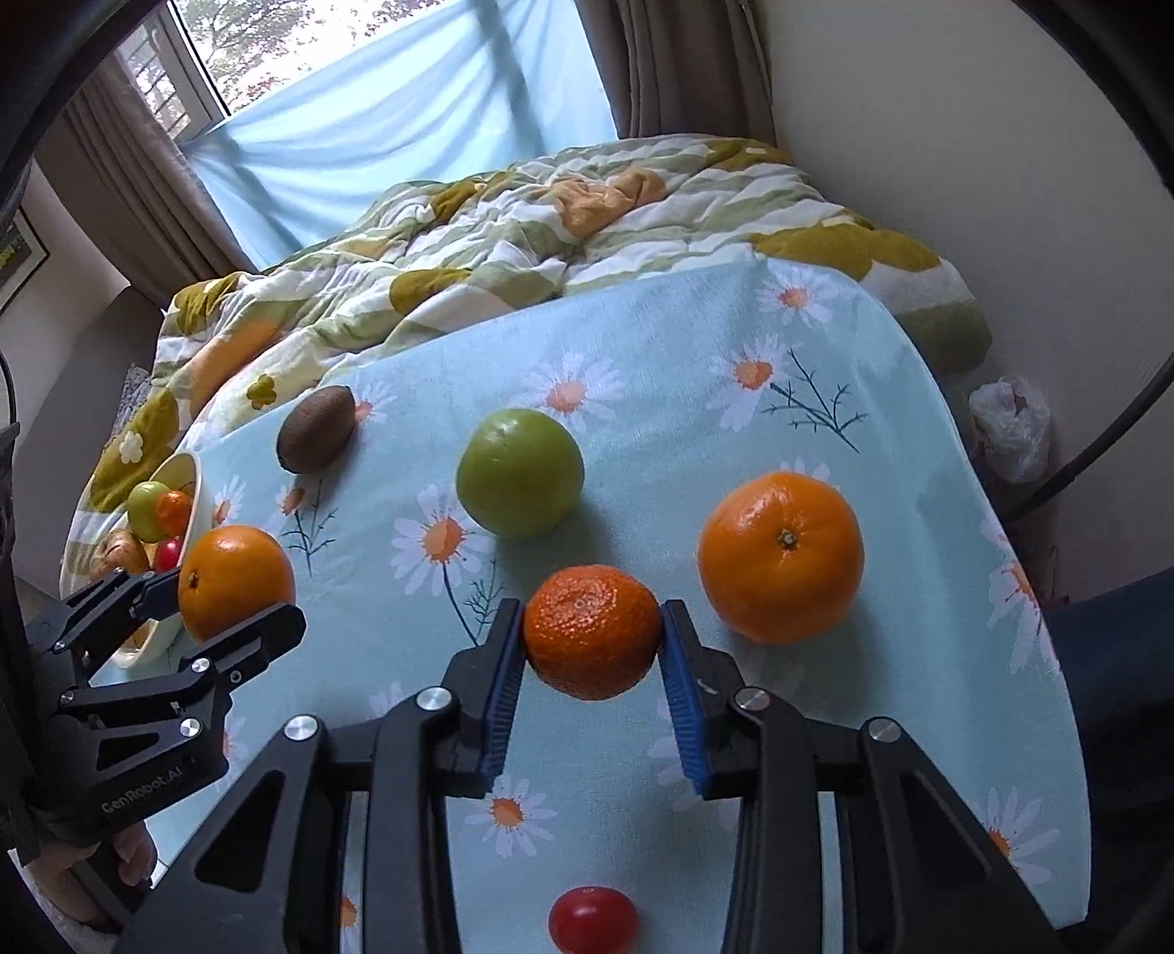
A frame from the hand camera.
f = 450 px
The green apple at pixel 519,472 appears at a camera distance of 6.5 inches.
The real-world width of the green apple at pixel 519,472 is close to 1.9 inches.
Seen from the camera, the kiwi at pixel 315,432 lies at a depth of 9.4 inches.
Going straight from the kiwi at pixel 315,432 to the mandarin at pixel 780,551 covers 10.2 inches.
